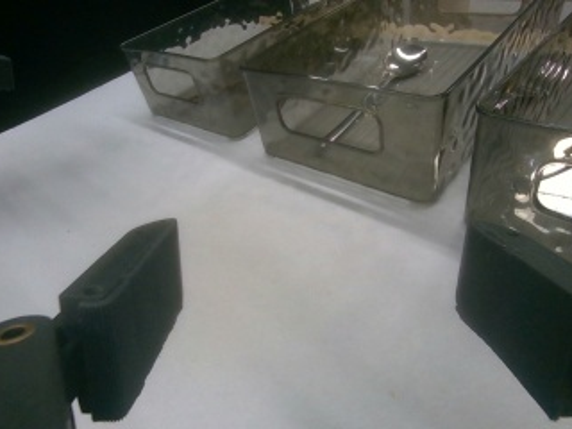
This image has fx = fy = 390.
**Question:** checking depth order, the spoon at pixel [392, 63] or the spot at pixel [167, 206] nearer the camera?
**Answer:** the spot at pixel [167, 206]

**Question:** Compared with the spot at pixel [488, 154], is the spot at pixel [133, 222] closer to the camera?
**Answer:** no

**Question:** Compare the depth of the spot at pixel [72, 147] and the spot at pixel [363, 269]. Which is farther?
**Answer:** the spot at pixel [72, 147]

**Question:** How far away from the viewer does the spot at pixel [174, 353] sit? (Unit: cm)
**Answer:** 20.8 cm

**Question:** Estimate how far from the lens the spot at pixel [29, 279] is. (Unit: cm)
**Answer:** 27.2 cm

